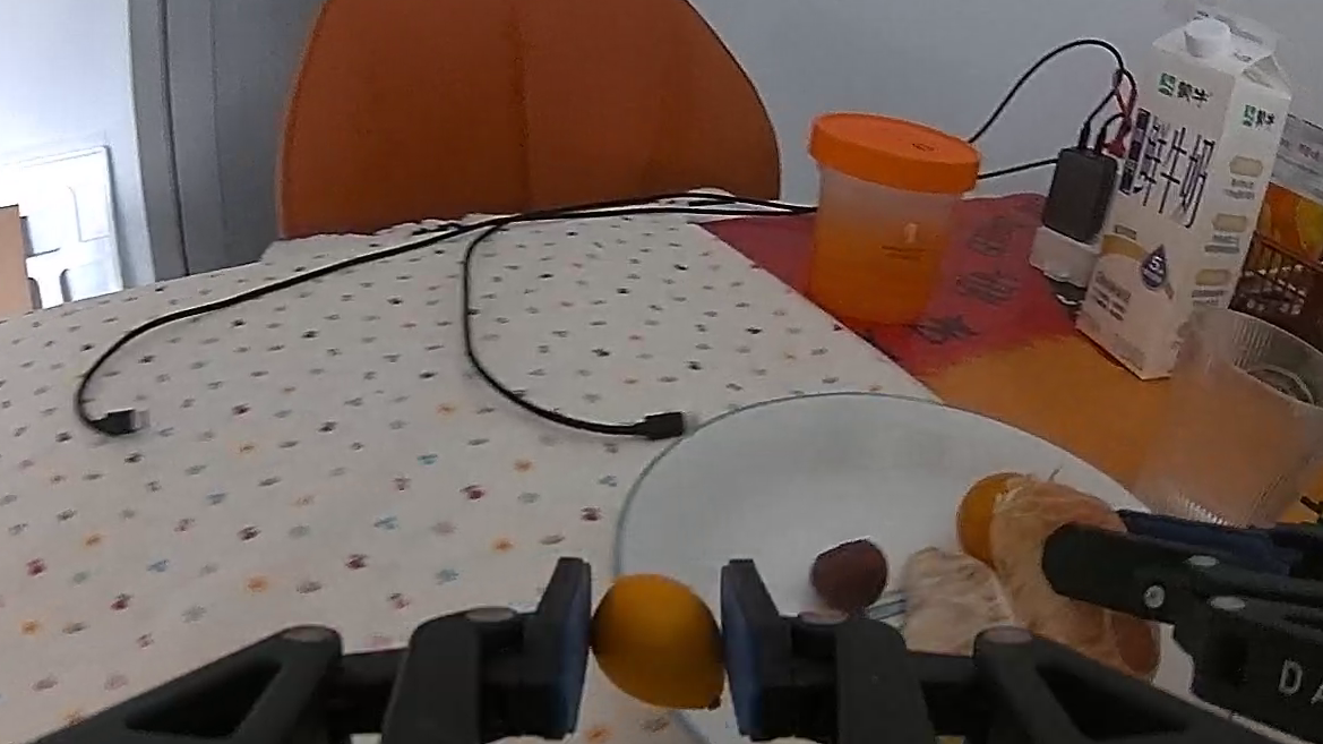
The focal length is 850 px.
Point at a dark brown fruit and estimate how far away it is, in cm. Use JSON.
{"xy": [849, 572], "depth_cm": 26.7}
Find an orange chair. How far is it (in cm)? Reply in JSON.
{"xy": [523, 96], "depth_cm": 76.1}
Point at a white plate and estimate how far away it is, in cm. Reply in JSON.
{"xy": [787, 450], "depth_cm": 31.7}
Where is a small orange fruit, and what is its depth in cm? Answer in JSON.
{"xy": [660, 640], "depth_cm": 12.5}
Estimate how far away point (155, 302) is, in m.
0.424
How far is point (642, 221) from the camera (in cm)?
59.0
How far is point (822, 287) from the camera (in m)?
0.506
